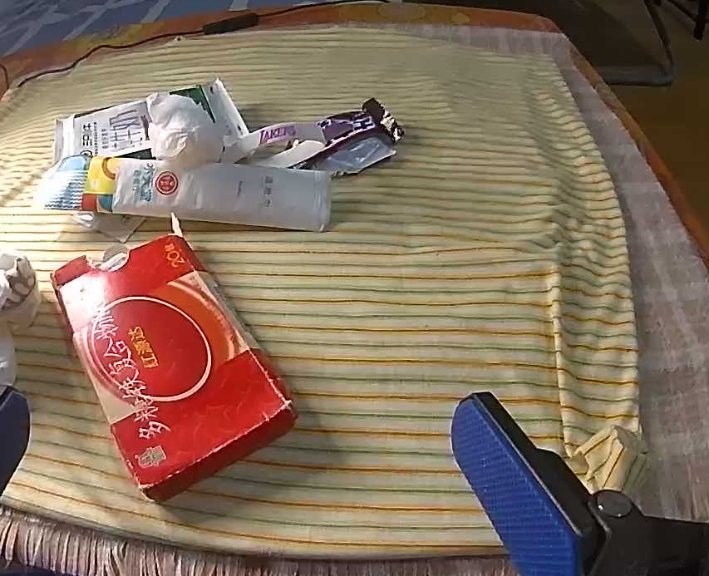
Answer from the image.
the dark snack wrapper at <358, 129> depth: 13.9in
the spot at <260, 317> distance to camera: 10.7in
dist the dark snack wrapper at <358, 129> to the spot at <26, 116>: 14.1in
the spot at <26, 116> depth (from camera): 17.0in
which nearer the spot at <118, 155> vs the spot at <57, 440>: the spot at <57, 440>
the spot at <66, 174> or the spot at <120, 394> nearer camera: the spot at <120, 394>
